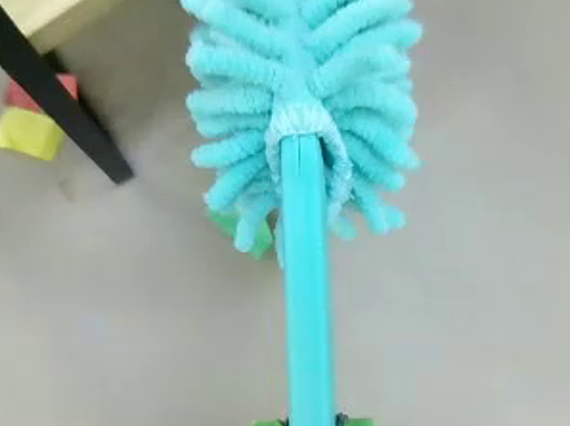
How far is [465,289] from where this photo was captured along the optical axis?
34.2 centimetres

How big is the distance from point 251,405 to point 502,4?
0.258 meters

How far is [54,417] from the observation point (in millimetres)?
324

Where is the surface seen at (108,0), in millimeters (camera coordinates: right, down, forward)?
(-53, -64, 198)

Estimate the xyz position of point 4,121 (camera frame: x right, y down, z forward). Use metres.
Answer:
(-0.147, -0.050, 0.345)

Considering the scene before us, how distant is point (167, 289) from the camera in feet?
1.105

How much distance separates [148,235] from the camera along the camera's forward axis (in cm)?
34.1

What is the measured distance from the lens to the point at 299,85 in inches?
6.02

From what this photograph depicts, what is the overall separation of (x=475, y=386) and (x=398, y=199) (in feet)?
0.337

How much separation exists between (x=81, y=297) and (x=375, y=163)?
0.214 m

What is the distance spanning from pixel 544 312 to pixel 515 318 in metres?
0.017

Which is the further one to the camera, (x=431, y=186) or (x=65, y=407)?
(x=431, y=186)

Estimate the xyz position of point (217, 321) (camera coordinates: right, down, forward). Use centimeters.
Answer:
(-3.3, 5.3, 33.5)

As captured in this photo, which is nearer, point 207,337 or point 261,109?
point 261,109

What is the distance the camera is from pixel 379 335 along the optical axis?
0.337 m

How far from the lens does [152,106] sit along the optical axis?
13.86 inches

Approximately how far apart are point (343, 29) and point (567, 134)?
0.801 ft

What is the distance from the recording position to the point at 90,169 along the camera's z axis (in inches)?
13.57

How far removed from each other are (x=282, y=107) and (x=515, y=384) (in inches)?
9.70

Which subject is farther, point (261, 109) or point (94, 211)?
point (94, 211)

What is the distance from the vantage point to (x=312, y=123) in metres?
0.148

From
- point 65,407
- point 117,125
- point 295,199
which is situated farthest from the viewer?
point 117,125

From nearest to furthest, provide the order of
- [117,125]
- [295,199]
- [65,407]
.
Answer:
[295,199] < [65,407] < [117,125]
